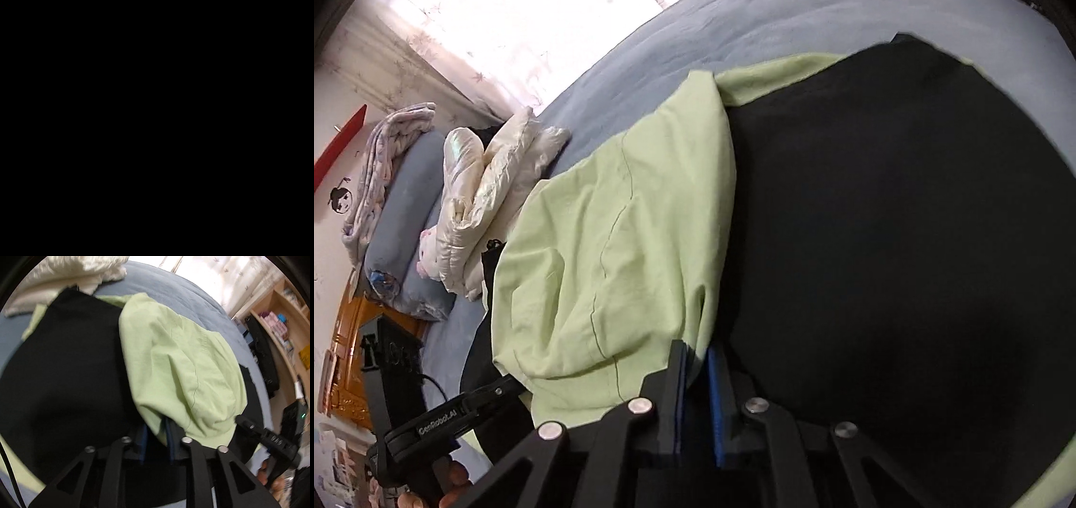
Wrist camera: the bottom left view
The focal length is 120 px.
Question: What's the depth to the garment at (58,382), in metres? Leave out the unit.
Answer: 0.079

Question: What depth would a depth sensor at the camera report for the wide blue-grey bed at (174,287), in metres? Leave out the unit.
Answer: 0.397

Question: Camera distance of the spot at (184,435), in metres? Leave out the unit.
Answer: 0.083

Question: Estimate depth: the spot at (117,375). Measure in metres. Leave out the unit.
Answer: 0.112

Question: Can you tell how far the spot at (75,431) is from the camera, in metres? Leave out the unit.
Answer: 0.079

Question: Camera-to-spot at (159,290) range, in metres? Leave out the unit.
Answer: 0.304

